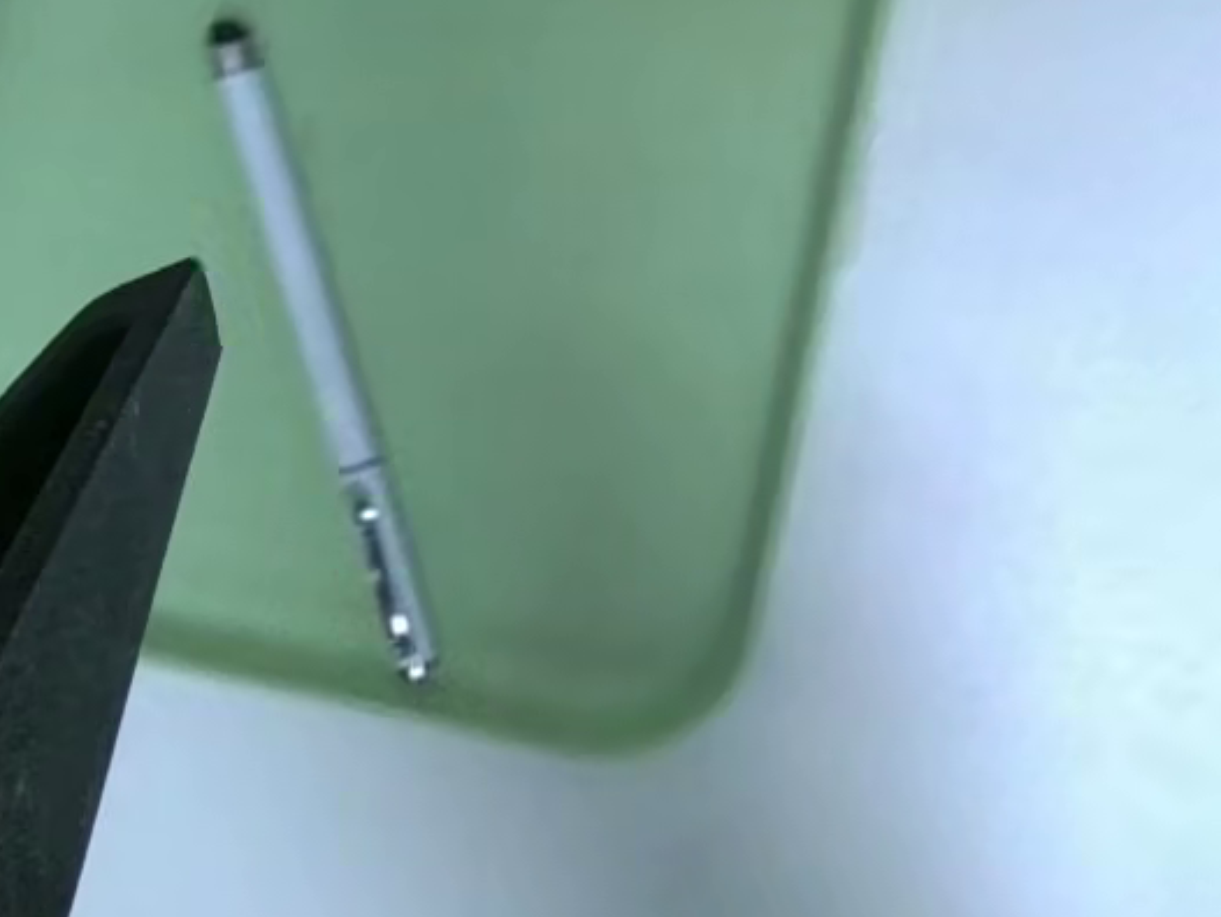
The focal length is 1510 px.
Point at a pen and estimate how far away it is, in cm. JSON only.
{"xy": [237, 59], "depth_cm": 29.8}
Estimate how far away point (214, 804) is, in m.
0.341
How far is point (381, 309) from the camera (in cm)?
31.0
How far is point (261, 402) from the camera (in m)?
0.317
